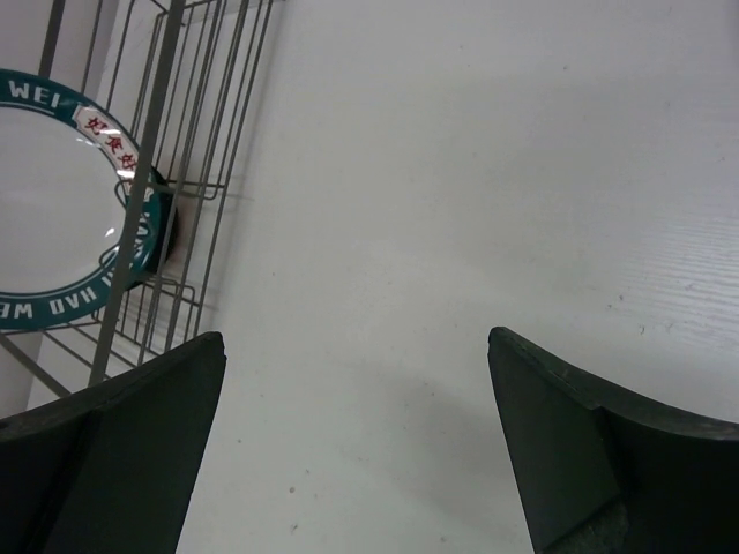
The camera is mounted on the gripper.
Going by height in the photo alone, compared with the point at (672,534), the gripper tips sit higher.
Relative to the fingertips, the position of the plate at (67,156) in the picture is higher.
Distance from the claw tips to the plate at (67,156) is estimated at 37 cm.
